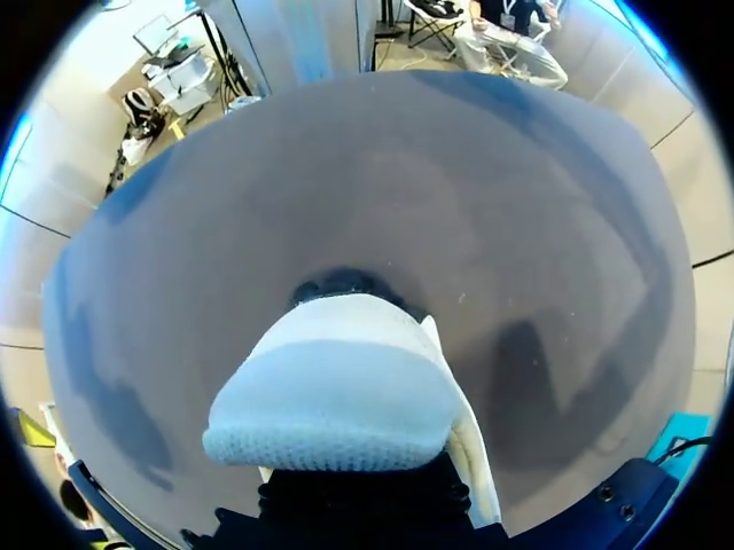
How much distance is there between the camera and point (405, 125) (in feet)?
0.553

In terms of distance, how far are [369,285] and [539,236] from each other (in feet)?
0.450

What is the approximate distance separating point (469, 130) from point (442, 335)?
6.79 inches

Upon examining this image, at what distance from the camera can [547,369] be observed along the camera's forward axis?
5.26 inches

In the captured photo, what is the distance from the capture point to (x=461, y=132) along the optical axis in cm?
16.7

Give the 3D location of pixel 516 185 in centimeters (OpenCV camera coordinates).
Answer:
(12.3, -7.7, 15.8)

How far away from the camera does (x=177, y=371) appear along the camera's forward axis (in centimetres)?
14.0

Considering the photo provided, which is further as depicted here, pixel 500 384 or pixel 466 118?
pixel 466 118

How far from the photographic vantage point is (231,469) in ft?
0.417

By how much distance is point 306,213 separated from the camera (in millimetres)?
157

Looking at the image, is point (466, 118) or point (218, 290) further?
point (466, 118)

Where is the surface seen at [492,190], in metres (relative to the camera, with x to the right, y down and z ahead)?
(0.097, -0.068, 0.157)

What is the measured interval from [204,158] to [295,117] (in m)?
0.095

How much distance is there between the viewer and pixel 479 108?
6.82 inches

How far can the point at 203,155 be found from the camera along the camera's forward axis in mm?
172

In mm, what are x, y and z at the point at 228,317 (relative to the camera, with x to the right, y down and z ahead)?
(-94, 26, 146)

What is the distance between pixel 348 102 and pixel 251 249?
154 mm

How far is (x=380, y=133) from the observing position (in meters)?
0.167

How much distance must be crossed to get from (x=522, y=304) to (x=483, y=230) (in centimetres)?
5.8

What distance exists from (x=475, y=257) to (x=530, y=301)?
5.4 centimetres
